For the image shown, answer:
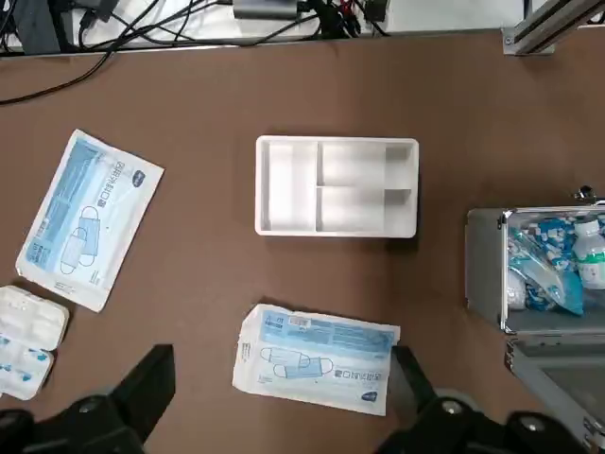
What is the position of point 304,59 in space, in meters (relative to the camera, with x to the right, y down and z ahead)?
(0.001, -0.264, 0.557)

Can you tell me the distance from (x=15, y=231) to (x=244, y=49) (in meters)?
0.455

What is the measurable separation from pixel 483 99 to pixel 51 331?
75.9 centimetres

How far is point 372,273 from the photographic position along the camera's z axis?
573mm

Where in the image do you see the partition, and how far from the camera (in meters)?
(337, 185), 0.564 meters

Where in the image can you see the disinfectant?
[591,257]

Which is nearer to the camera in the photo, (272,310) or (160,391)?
(160,391)

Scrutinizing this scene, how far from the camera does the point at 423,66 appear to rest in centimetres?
55.7

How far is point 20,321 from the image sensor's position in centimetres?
56.6

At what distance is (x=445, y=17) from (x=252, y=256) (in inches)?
18.62

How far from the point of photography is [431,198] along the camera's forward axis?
56.7cm

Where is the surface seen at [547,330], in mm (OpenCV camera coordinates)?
(305, 123, 455)

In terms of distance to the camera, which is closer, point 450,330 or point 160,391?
point 160,391

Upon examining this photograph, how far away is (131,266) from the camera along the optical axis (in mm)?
572

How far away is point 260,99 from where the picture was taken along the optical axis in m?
0.560

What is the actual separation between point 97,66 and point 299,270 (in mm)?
440

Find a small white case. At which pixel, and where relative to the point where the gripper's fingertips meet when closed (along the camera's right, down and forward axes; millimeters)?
(28, 340), offset (-423, 120, 413)

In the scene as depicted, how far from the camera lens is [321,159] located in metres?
0.563

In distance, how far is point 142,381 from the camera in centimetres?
11.3
